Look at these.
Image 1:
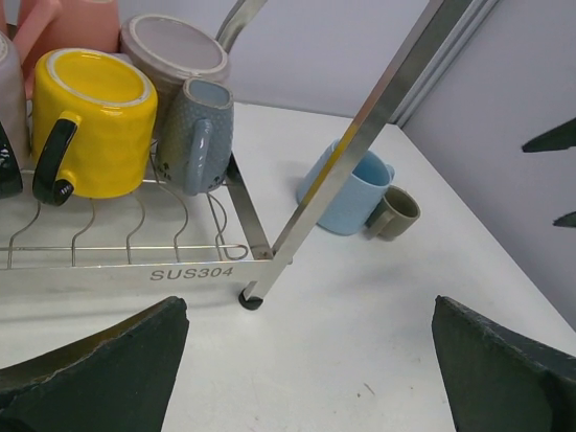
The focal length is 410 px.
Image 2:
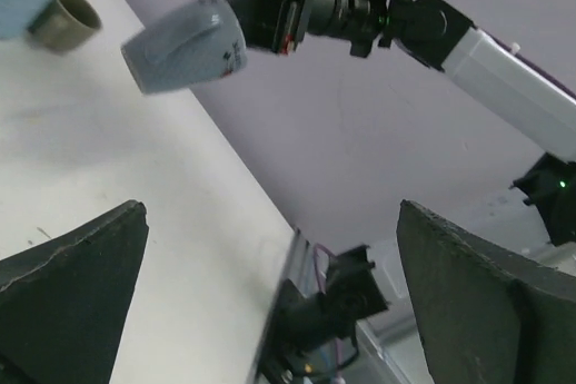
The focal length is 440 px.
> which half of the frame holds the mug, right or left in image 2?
left
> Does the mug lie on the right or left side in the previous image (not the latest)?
left
